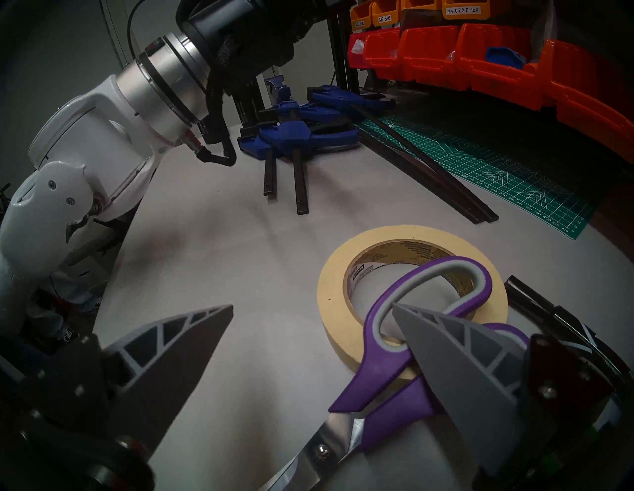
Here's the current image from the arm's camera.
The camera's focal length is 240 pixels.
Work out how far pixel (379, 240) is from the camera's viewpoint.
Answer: It's about 7.0 inches away.
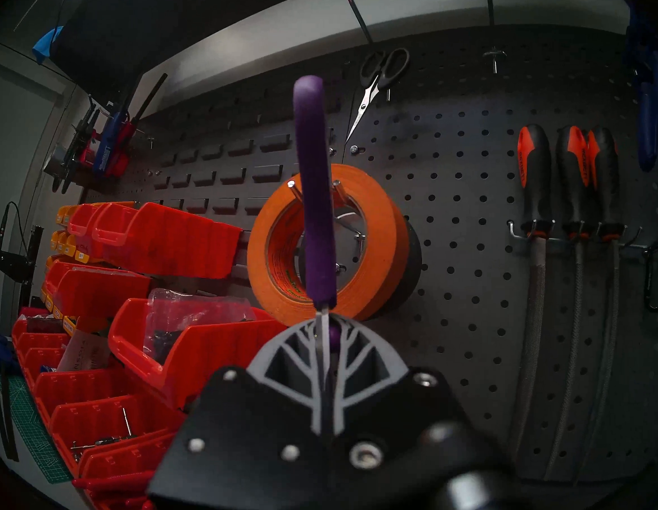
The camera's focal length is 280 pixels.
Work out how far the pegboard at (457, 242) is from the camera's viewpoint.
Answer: It's about 10.4 inches away.
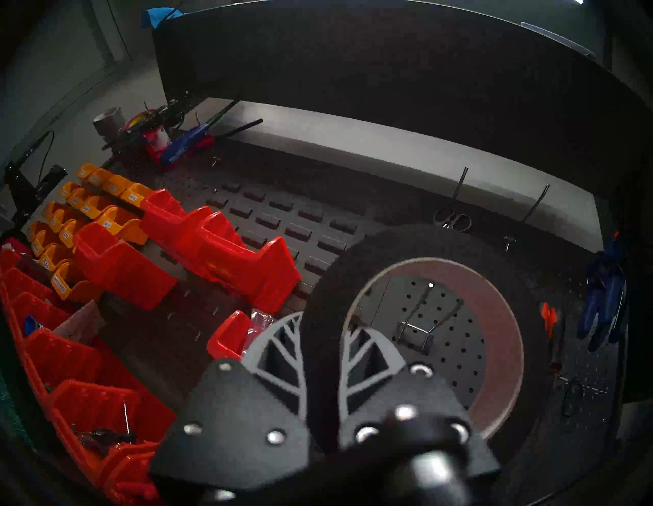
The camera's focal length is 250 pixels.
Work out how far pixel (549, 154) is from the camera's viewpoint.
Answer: It's about 18.6 inches away.
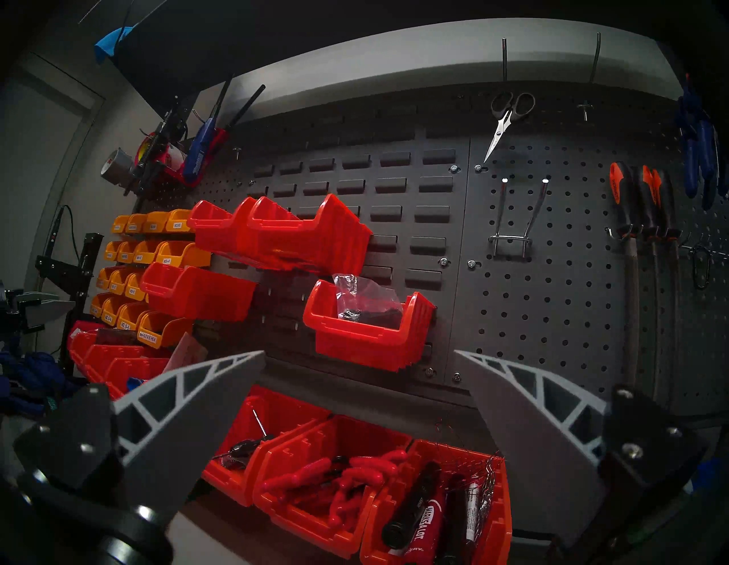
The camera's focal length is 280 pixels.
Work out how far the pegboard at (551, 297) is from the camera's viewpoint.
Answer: It's about 12.9 inches away.
